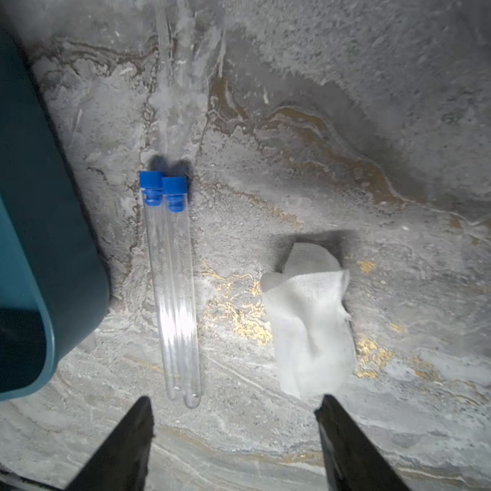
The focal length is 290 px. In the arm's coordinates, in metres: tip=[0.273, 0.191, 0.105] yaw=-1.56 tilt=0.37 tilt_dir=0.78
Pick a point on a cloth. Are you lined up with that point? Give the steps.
Cloth: pixel (311, 328)
Where the gripper would land: (272, 323)
Error right in the picture ≈ 0.021 m
Error up in the picture ≈ -0.002 m
Picture right, in the arm's axes = (cos(yaw), sin(yaw)) = (cos(-1.56), sin(-1.56)) = (0.011, -1.000)
Picture up, in the arm's axes = (-sin(yaw), cos(yaw)) = (1.000, 0.011)
Move = error right · picture right + error up · picture up = 0.021 · (0.011, -1.000) + (-0.002) · (1.000, 0.011) = (-0.002, -0.021) m
Target = tip + move = (0.273, 0.191) + (-0.002, -0.021) = (0.271, 0.170) m
Distance to move = √((-0.002)² + (-0.021)²) = 0.021 m
Lined up (within 0.02 m)? 0.021 ≥ 0.02, so no
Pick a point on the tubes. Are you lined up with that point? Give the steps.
Tubes: pixel (173, 288)
Where the gripper would land: (272, 323)
Error right in the picture ≈ -0.075 m
Error up in the picture ≈ 0.004 m
Picture right, in the arm's axes = (cos(yaw), sin(yaw)) = (cos(-1.56), sin(-1.56)) = (0.011, -1.000)
Picture up, in the arm's axes = (-sin(yaw), cos(yaw)) = (1.000, 0.011)
Move = error right · picture right + error up · picture up = -0.075 · (0.011, -1.000) + 0.004 · (1.000, 0.011) = (0.003, 0.075) m
Target = tip + move = (0.273, 0.191) + (0.003, 0.075) = (0.276, 0.266) m
Distance to move = √(0.003² + 0.075²) = 0.075 m
Lined up (within 0.02 m)? 0.075 ≥ 0.02, so no
